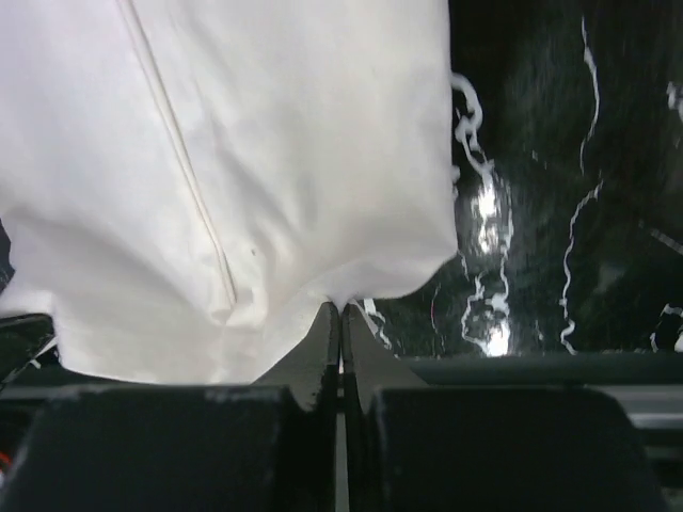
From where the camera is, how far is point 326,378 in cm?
8.4

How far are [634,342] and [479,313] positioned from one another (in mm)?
73

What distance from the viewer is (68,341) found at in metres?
0.223

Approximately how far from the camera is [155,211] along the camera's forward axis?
21.2cm

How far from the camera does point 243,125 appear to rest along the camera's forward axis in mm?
179

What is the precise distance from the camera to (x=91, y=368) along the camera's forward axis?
23.0 cm

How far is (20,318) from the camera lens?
211 millimetres

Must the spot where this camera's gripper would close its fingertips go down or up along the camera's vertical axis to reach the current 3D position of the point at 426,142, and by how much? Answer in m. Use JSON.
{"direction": "up", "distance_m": 0.065}

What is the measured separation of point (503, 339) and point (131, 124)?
0.208m

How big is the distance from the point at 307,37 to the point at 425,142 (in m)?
0.059

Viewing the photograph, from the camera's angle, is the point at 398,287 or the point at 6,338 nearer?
the point at 398,287

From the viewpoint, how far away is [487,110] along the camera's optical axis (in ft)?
0.528

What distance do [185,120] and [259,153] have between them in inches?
1.44

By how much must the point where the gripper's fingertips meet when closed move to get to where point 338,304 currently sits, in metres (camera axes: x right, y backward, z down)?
(-0.001, -0.006, -0.003)

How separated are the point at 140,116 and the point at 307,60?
8.5 cm

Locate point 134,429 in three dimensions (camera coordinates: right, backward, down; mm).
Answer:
(-16, -32, 13)

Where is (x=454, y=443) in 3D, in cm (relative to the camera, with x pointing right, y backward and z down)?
(0.8, -3.1, 1.4)

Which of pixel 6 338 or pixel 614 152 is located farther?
pixel 6 338

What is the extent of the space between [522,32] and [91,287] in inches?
9.31

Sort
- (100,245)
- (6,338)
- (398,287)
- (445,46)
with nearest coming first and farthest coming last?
1. (445,46)
2. (398,287)
3. (6,338)
4. (100,245)

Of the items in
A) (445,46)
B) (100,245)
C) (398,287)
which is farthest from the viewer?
(100,245)

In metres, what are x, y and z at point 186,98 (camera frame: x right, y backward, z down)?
(-0.069, -0.179, -0.070)

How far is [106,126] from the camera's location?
196 mm

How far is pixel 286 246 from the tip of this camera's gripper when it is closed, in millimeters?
62

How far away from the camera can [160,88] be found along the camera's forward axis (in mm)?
179

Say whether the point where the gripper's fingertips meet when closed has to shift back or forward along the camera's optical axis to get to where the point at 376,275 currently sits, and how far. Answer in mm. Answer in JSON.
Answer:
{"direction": "forward", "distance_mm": 23}

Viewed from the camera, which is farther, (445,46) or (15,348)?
(15,348)
